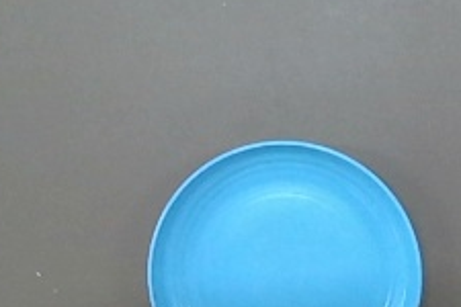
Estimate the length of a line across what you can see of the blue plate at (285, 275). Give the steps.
Real size ≈ 19.8 cm
Edge pixels: (148, 276), (423, 276)
Size in pixels = 423 − 148 = 275 px
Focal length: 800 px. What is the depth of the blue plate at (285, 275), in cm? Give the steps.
Distance = focal length × real size ÷ size in pixels = 800 × 19.8 ÷ 275 = 57.6 cm
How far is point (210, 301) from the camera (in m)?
0.594
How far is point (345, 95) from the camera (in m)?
0.579
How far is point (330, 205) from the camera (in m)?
0.583
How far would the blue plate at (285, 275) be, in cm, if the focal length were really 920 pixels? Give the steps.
Distance = focal length × real size ÷ size in pixels = 920 × 19.8 ÷ 275 = 66.2 cm
